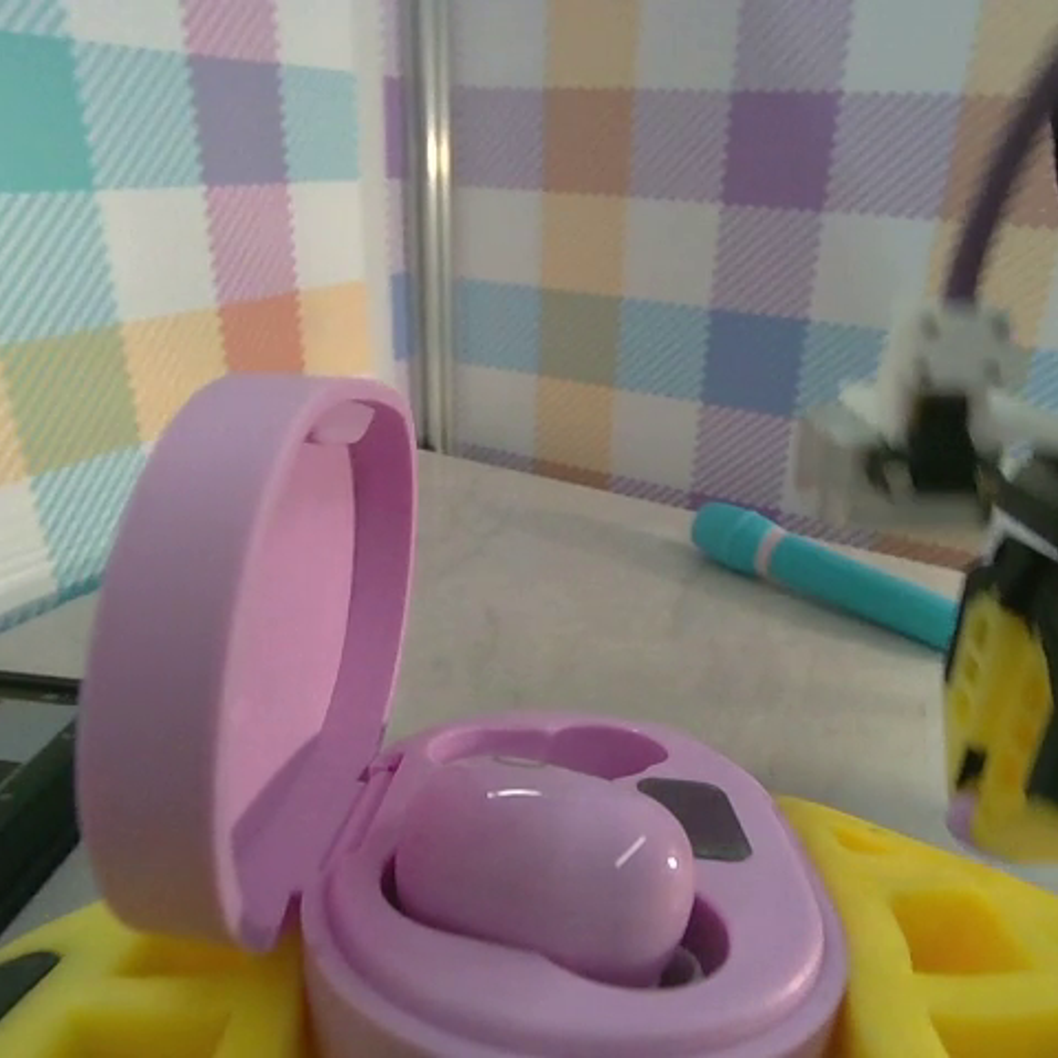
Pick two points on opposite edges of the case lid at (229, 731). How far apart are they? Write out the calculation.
Real size ≈ 3.7 cm
Endpoints: (192, 936), (294, 377)
Apparent size = √((294 − 192)² + (936 − 377)²) = 568 px
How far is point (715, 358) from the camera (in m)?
0.790
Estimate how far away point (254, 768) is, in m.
0.075
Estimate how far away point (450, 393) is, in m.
0.925
